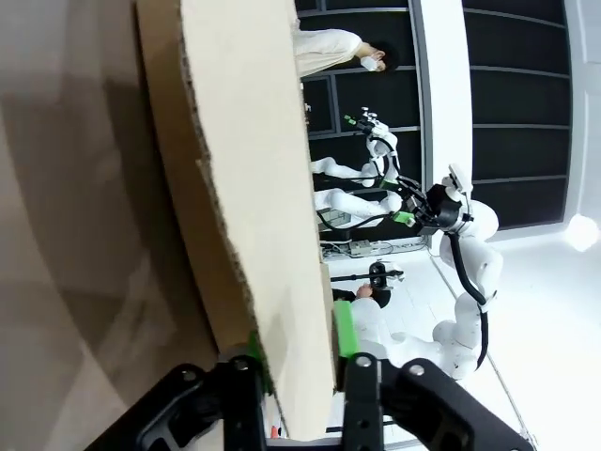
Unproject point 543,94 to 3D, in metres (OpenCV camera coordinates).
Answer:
(3.686, -2.062, 3.939)

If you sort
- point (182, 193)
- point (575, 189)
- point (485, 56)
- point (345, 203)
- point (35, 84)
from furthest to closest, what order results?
point (575, 189) > point (485, 56) > point (345, 203) > point (182, 193) > point (35, 84)

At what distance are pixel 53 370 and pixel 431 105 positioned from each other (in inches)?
186.83

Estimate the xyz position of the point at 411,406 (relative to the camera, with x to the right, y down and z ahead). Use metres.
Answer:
(0.036, 0.056, 0.095)

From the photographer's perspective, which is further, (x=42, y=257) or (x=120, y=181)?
(x=120, y=181)

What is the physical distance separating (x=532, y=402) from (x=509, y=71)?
4.231m

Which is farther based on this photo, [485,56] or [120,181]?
[485,56]

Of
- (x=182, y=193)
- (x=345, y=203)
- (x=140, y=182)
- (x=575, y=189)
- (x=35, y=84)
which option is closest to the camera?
(x=35, y=84)

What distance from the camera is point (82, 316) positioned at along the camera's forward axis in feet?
0.394

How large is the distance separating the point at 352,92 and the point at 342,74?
0.284 metres

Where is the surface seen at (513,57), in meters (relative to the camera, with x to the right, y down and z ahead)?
(3.054, -2.474, 3.763)

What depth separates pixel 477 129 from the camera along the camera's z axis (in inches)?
169.14

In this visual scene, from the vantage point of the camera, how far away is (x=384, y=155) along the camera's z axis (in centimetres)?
212.3

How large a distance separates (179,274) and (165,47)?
15.0 centimetres

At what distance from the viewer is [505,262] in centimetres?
439.5

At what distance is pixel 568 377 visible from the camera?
242.4 cm

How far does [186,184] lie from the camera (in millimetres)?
200

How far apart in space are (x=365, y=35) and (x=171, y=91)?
15.134ft

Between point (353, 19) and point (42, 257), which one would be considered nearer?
point (42, 257)

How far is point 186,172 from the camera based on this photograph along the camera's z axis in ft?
0.645

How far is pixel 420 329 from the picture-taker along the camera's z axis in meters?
3.600

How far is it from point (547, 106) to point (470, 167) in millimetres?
1737

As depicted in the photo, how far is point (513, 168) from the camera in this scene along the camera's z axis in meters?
4.531
